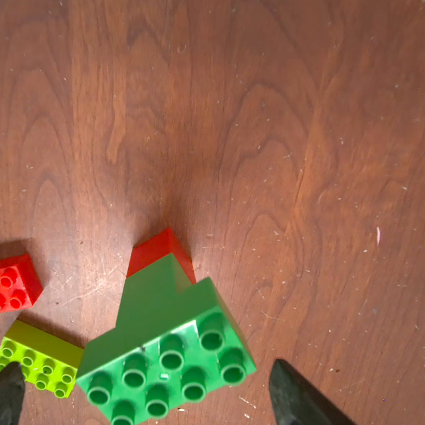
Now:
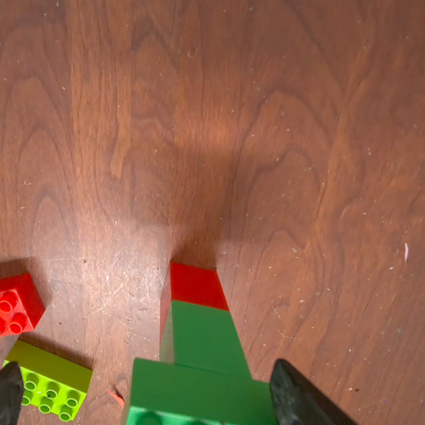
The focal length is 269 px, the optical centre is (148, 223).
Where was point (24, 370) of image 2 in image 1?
[22, 347]
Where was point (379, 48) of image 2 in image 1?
[347, 48]
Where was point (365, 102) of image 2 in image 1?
[337, 96]
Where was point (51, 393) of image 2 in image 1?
[47, 369]
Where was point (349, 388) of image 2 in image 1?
[330, 369]
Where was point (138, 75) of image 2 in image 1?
[132, 68]
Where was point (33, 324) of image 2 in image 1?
[32, 302]
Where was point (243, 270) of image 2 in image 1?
[229, 252]
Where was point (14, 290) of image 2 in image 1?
[15, 266]
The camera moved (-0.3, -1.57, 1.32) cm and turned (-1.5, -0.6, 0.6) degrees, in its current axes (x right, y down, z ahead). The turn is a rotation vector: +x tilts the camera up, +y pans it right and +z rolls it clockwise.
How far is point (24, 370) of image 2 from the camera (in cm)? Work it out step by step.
In image 1: (22, 347)
Lens distortion: small, but non-square pixels can throw off triangulation
Depth by eye ~ 19.3 cm
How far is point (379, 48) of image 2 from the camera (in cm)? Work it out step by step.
In image 1: (347, 48)
Lens distortion: small, but non-square pixels can throw off triangulation
Depth by eye ~ 13.6 cm
